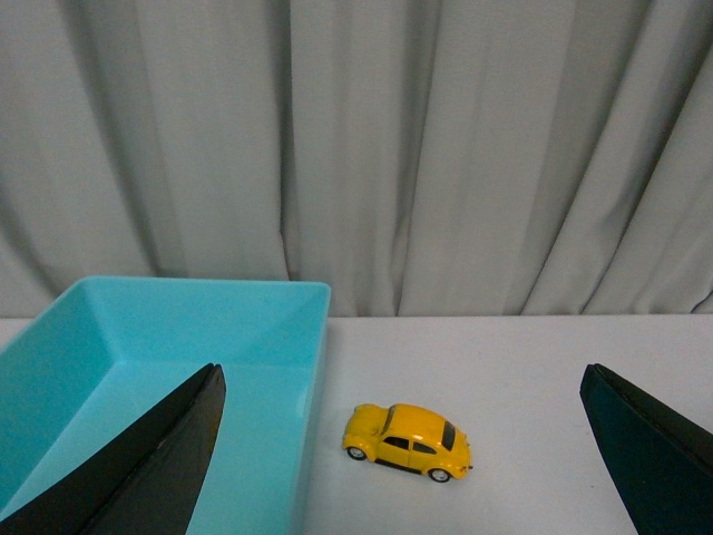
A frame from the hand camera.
fingertip-to-toy at 407,440 displacement (metres): right by 0.031, then down by 0.218, then forward by 0.159
